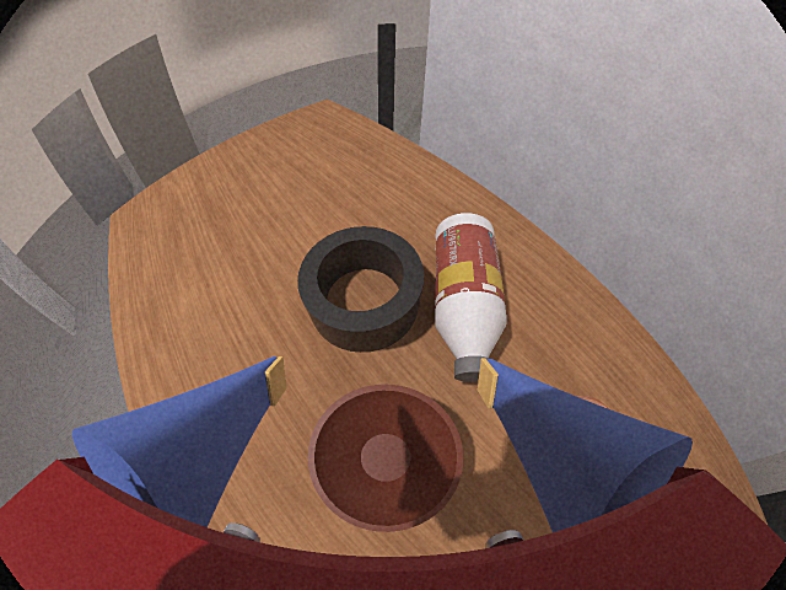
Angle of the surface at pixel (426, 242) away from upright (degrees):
90 deg
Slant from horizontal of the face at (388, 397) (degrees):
59 deg
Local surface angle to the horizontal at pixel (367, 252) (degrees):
90 deg
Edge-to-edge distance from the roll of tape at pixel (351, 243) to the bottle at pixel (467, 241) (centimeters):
1.3 centimetres
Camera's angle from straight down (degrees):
31 deg
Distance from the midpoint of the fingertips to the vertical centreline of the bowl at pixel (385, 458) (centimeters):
3.4 centimetres
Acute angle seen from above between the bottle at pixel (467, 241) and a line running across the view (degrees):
85 deg
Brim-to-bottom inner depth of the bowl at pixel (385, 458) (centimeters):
3.9 centimetres
